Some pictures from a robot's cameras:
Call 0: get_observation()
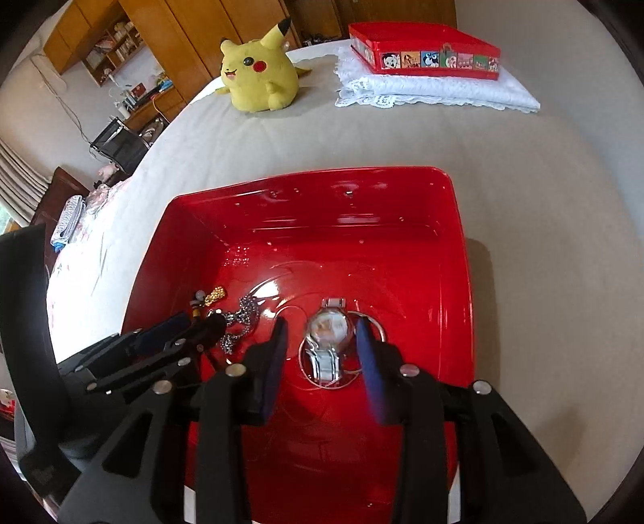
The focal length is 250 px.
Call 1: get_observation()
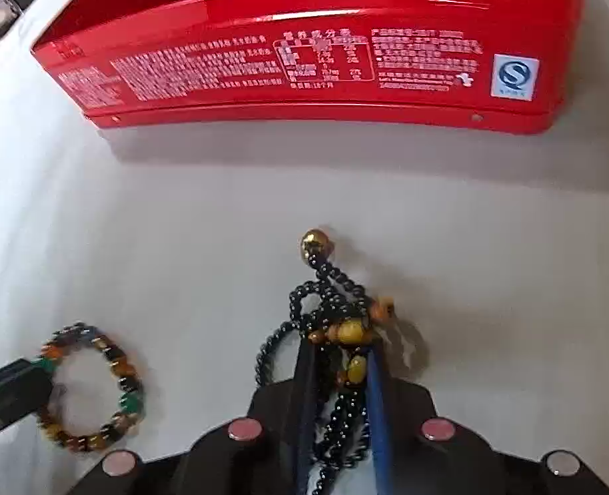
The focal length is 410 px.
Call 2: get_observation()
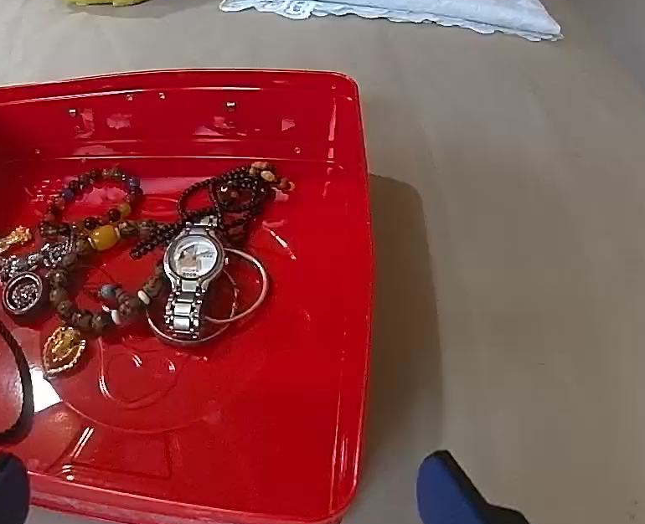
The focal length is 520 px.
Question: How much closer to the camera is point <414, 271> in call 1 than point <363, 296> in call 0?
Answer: 6 centimeters

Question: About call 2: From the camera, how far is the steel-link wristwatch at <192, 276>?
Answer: about 24 centimeters

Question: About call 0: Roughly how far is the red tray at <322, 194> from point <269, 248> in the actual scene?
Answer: about 8 centimeters

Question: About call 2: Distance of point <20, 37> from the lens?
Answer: about 44 centimeters

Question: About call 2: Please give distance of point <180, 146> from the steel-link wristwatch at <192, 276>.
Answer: about 11 centimeters

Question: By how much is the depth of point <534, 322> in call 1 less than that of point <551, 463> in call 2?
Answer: 10 centimeters

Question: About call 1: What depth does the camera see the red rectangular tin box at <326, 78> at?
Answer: about 14 centimeters

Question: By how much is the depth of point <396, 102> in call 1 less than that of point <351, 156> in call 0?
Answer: 12 centimeters

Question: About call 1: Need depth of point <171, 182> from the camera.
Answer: about 18 centimeters

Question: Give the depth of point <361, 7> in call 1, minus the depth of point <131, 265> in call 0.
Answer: -18 centimeters

